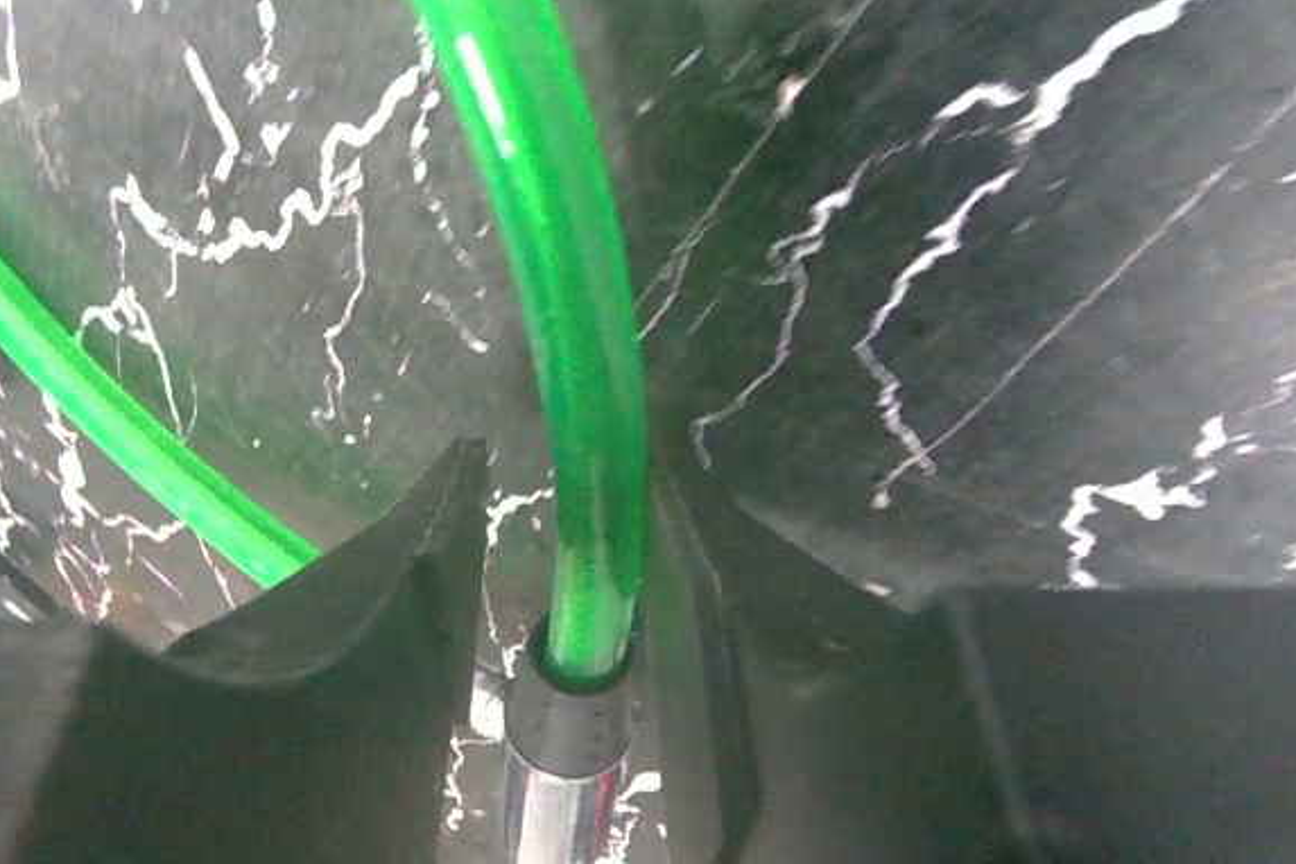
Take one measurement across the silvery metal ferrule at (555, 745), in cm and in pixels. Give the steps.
Actual size: about 2.0 cm
Edge pixels: (503, 743), (629, 748)
Size in pixels = sqrt((629 - 503)^2 + (748 - 743)^2) = 126 px
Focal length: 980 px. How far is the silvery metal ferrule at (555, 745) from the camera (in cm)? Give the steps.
Depth = focal length * actual size / size in pixels = 980 * 2.0 / 126 = 15.6 cm
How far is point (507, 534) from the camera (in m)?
0.182
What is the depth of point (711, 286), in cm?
13.0
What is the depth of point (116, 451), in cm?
22.2
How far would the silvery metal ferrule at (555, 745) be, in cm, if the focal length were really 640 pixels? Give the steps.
Depth = focal length * actual size / size in pixels = 640 * 2.0 / 126 = 10.2 cm
